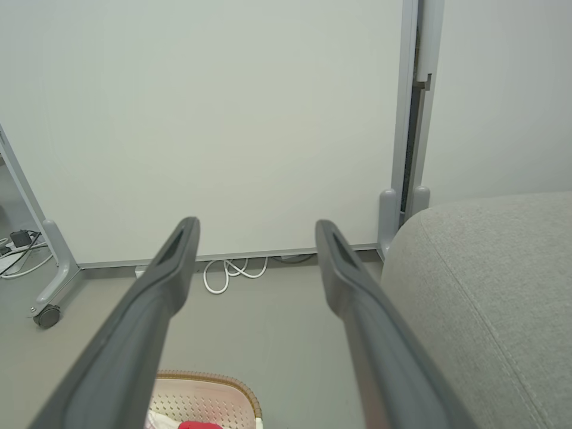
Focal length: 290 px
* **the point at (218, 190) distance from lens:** 75.0 centimetres
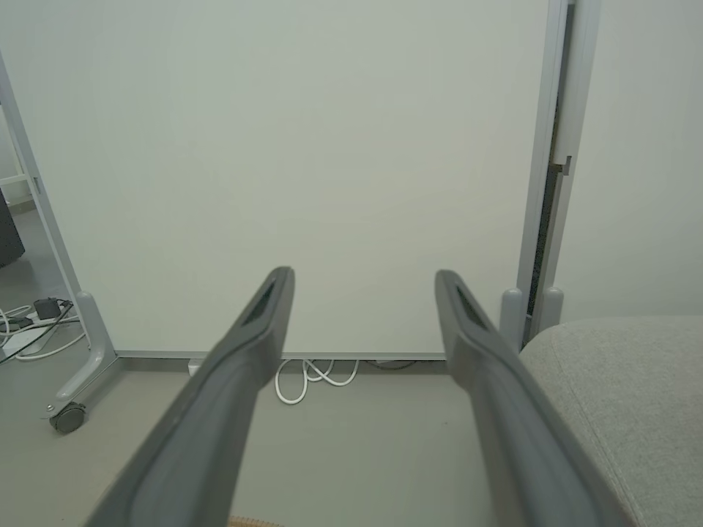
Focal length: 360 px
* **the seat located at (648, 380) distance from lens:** 31.0 centimetres
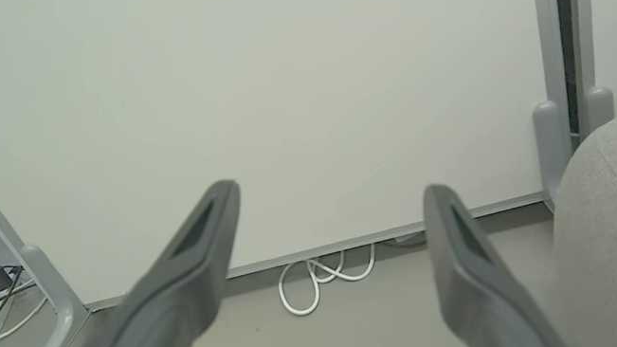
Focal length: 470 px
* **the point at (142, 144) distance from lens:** 78.5 centimetres
